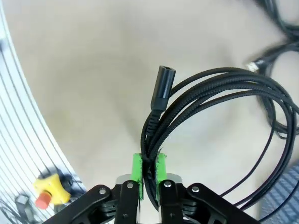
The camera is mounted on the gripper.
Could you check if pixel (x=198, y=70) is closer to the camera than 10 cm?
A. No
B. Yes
A
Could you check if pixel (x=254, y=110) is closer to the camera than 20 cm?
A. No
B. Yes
A
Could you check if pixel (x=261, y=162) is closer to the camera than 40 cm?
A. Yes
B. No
A
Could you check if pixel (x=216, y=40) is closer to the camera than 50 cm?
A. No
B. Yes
B
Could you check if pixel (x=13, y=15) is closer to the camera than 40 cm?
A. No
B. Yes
B
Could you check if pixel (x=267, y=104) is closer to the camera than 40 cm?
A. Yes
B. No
A
